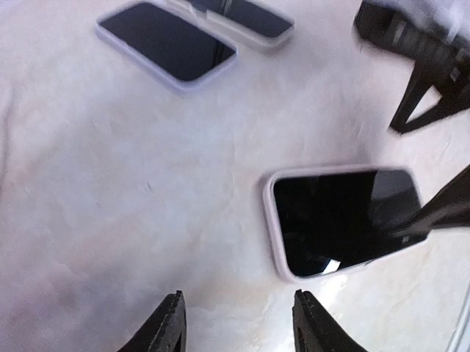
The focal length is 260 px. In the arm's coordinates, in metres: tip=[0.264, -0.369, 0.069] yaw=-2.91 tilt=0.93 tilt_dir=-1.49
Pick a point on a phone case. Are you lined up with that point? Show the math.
Phone case: pixel (284, 271)
Going straight down, the gripper lands at: (220, 301)
Error right in the image ≈ 0.041 m
Error up in the image ≈ 0.018 m
Image right, in the arm's axes = (cos(yaw), sin(yaw)) = (cos(-2.91), sin(-2.91)) = (-0.973, -0.230)
Image up, in the arm's axes = (-sin(yaw), cos(yaw)) = (0.230, -0.973)
Move = error right × image right + error up × image up = 0.041 × (-0.973, -0.230) + 0.018 × (0.230, -0.973) = (-0.036, -0.027) m
Target = tip + move = (0.264, -0.369) + (-0.036, -0.027) = (0.228, -0.396) m
Distance to move = √((-0.036)² + (-0.027)²) = 0.045 m
Lined up (within 0.02 m)? 0.045 ≥ 0.02, so no
